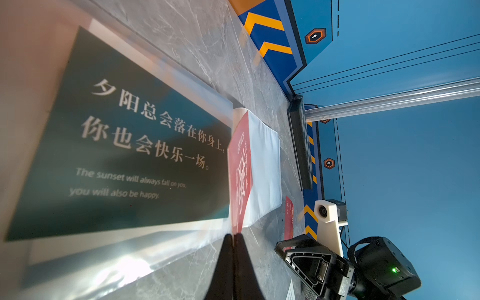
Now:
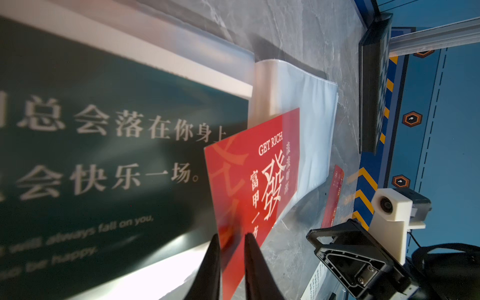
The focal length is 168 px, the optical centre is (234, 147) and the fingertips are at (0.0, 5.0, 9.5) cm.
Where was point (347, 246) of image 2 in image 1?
[305, 248]
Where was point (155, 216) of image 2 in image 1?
[186, 185]
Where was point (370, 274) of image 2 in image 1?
[324, 268]
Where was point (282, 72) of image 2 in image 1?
[248, 116]
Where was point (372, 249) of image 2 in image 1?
[321, 248]
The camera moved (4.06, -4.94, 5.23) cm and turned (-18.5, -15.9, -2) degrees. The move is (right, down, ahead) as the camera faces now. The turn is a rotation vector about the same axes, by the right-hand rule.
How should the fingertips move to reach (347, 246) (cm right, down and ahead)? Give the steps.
In image 1: (305, 248)
Lens distortion: small
With the camera's turn undone = (305, 248) rotated by (18.5, 15.9, 2) degrees = (351, 197)
Parallax in y = 197 − 246 = -49 px
Pixels from centre = 197 − 147 = 50 px
Depth = (focal length × move down − pixels from centre × move ahead) / parallax = (168 × (-4.94) − 50 × 5.23) / (-49) = (-829.92 − 261.5) / (-49) = -1091.42 / (-49) = 22.3 cm
Right of the camera ≈ 15.1 cm
Down from the camera ≈ 12.3 cm
Offset = (right, down, depth) − fingertips = (15.1, 12.3, 22.3) − (0.0, 5.0, 9.5) = (15.1, 7.3, 12.8) cm
Would the fingertips close on that exact spot? no
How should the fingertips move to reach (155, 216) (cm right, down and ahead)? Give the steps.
In image 1: (186, 185)
Lens distortion: small
With the camera's turn undone = (186, 185) rotated by (18.5, 15.9, 2) degrees = (234, 129)
Parallax in y = 129 − 216 = -87 px
Pixels from centre = 129 − 147 = -18 px
Depth = (focal length × move down − pixels from centre × move ahead) / parallax = (168 × (-4.94) − (-18) × 5.23) / (-87) = (-829.92 − (-94.14)) / (-87) = -735.78 / (-87) = 8.5 cm
Right of the camera ≈ -4.0 cm
Down from the camera ≈ 3.2 cm
Offset = (right, down, depth) − fingertips = (-4.0, 3.2, 8.5) − (0.0, 5.0, 9.5) = (-4.0, -1.8, -1.0) cm
Would the fingertips close on that exact spot? no
